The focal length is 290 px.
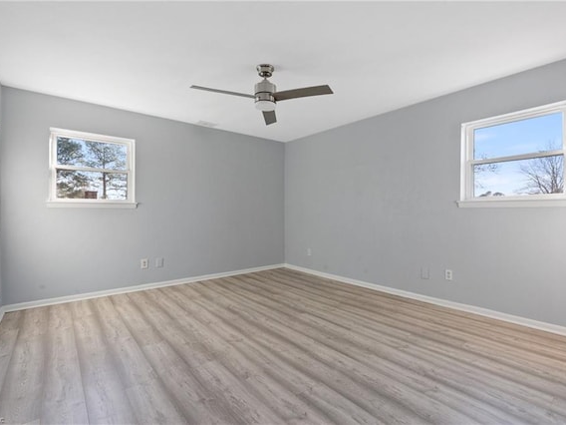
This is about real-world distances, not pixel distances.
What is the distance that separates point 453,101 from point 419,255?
6.66 feet

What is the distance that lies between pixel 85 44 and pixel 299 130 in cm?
342

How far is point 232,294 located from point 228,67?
293cm

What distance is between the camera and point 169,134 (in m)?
4.79

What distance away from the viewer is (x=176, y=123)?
4857mm

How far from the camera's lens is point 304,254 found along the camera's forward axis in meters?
5.83

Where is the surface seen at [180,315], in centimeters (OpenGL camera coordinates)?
(-117, -118, -340)

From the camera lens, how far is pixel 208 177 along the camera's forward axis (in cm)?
522

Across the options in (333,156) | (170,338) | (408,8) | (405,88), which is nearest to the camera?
(408,8)

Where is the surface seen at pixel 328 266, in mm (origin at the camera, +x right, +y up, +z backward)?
(826, -985, -5320)

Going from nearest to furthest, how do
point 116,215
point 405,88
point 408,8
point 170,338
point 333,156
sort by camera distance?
point 408,8 → point 170,338 → point 405,88 → point 116,215 → point 333,156

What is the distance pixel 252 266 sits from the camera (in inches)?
228

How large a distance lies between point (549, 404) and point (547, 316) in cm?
150

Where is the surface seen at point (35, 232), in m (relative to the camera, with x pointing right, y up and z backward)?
(-3.07, -0.25, -3.71)

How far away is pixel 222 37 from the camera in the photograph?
2505 mm

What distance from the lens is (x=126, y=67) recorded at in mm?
3044

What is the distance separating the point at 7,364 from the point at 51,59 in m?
2.73

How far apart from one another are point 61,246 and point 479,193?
5.31 m

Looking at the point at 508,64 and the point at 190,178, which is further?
the point at 190,178

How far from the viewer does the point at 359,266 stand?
4.76 meters

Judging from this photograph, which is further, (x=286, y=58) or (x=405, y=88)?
(x=405, y=88)

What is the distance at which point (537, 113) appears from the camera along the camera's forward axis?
3046 mm

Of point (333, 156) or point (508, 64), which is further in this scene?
point (333, 156)
